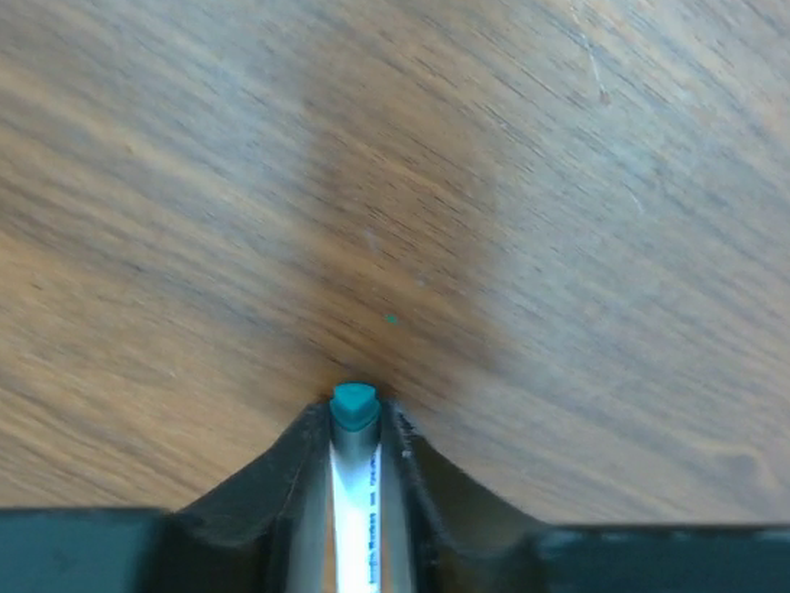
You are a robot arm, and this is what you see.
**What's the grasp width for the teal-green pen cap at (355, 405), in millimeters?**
12

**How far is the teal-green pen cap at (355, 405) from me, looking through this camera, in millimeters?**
139

